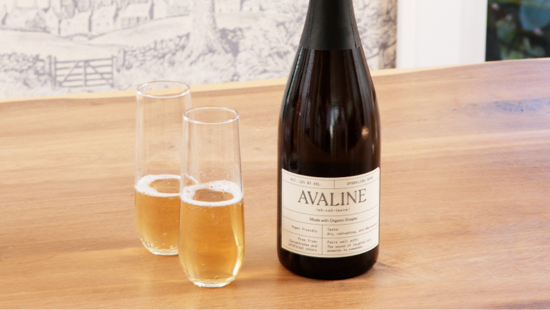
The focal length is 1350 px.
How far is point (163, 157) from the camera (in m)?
1.126
